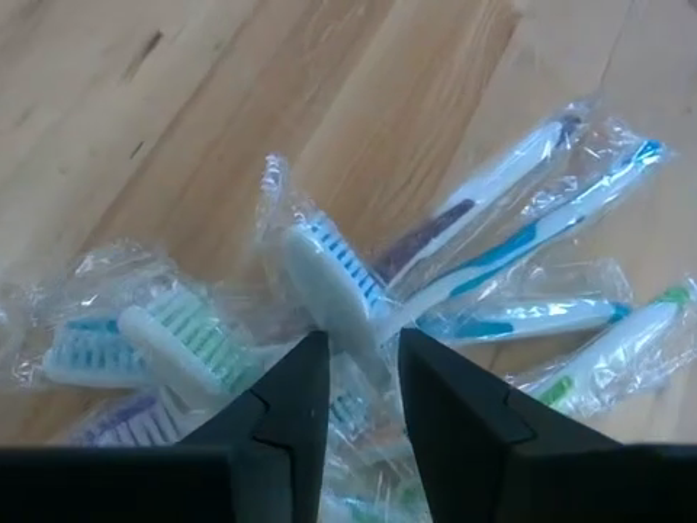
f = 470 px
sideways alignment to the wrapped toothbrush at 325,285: 1.0 cm to the left
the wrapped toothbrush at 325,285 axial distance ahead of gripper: 0.7 cm
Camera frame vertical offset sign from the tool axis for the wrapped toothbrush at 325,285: up
